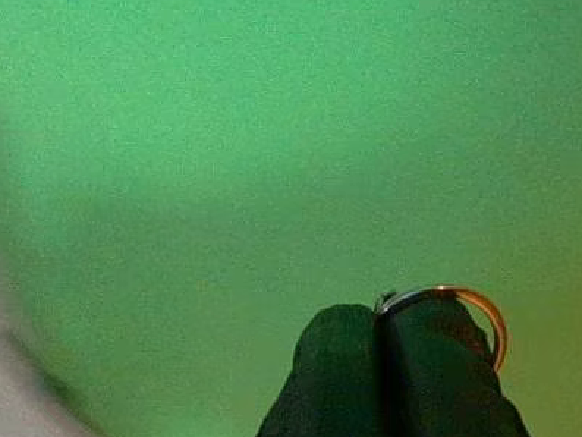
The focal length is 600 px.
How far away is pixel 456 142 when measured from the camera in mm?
147

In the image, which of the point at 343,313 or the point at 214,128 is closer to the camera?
the point at 343,313

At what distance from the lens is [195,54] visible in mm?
184

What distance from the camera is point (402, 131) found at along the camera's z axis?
6.07 inches

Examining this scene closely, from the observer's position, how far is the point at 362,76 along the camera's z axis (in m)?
0.154

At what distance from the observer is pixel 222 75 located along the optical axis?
7.16 inches

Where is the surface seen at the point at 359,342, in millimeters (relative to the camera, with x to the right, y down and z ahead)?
(9, 16, 77)

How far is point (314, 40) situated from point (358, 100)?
0.019 m

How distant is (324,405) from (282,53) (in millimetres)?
120

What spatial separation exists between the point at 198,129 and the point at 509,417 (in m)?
0.154

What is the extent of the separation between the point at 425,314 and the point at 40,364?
0.338m

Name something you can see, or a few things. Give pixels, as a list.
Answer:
- key ring (472, 310)

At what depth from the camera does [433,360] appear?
0.072 m

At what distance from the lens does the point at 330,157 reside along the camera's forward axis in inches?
6.75

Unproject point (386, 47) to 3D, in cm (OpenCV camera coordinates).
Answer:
(2.3, -4.1, 14.7)

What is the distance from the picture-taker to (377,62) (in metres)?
0.150
